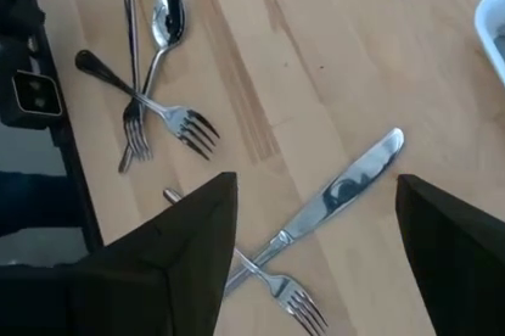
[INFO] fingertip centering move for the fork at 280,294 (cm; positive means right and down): [-1.2, 17.2]
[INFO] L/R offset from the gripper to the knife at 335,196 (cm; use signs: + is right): 2.9
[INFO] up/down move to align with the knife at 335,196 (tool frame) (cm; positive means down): 10.2
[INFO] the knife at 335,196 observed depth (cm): 29.4
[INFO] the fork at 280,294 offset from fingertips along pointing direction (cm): 13.5
